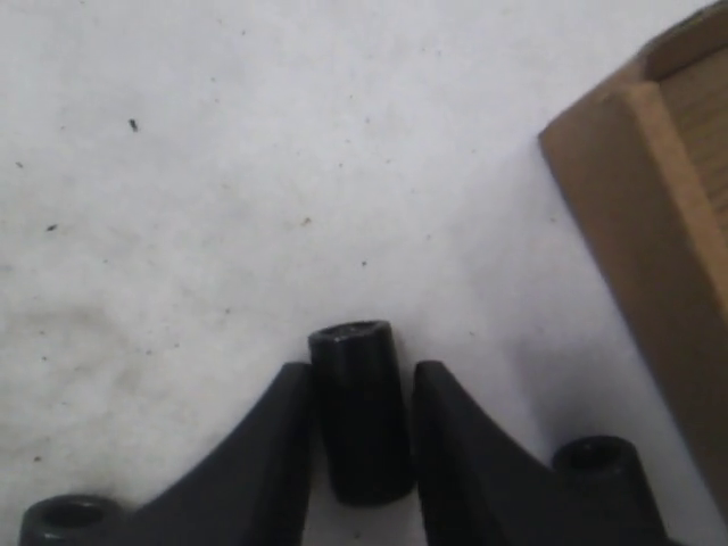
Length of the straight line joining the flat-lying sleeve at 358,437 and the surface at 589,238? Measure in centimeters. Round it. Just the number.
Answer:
7
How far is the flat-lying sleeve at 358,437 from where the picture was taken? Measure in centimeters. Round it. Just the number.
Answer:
11
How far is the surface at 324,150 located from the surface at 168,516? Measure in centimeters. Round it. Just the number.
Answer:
8
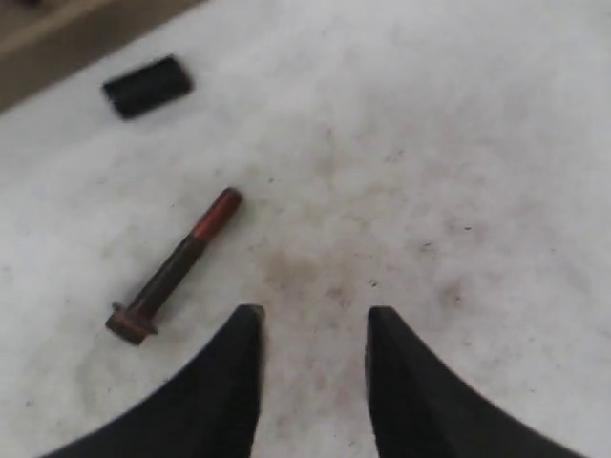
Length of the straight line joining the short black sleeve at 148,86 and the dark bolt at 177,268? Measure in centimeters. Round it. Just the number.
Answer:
8
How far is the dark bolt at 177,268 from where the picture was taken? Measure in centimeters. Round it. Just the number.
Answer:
19
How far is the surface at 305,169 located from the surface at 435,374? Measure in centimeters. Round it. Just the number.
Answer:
15
